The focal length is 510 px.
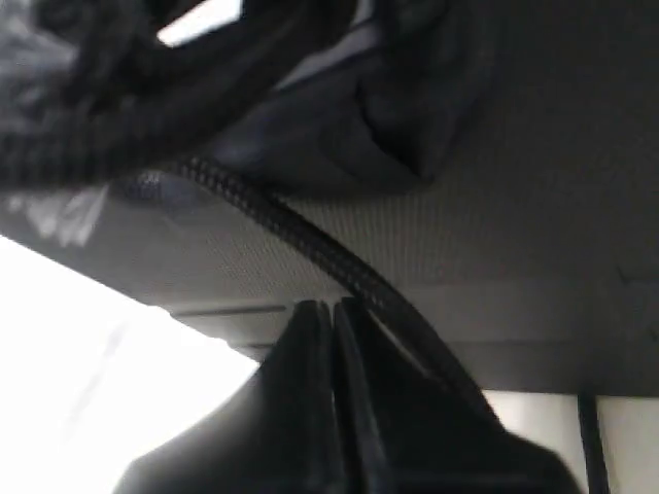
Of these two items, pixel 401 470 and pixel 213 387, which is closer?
pixel 401 470

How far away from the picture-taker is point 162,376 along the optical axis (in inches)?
14.59

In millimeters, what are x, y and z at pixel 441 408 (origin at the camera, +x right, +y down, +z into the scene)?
(15, 25, 69)

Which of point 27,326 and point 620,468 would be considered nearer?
point 620,468

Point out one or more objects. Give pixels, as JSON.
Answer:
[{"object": "black cord", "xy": [299, 233]}]

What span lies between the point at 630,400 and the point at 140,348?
34.0cm

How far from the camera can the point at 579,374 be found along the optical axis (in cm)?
17.9

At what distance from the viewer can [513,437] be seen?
0.060 m

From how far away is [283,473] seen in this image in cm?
5.2

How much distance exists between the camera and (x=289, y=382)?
7.9cm

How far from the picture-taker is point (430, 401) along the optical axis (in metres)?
0.071

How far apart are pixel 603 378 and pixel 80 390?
0.390 metres

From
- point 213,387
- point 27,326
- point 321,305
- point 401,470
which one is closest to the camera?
point 401,470

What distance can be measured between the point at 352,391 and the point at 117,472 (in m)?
0.346

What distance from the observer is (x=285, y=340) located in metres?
0.095

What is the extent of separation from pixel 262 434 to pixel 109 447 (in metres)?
0.369

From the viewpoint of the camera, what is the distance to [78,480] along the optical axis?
375 millimetres

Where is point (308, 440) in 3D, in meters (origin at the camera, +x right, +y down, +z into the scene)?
(-0.002, 0.026, 0.061)
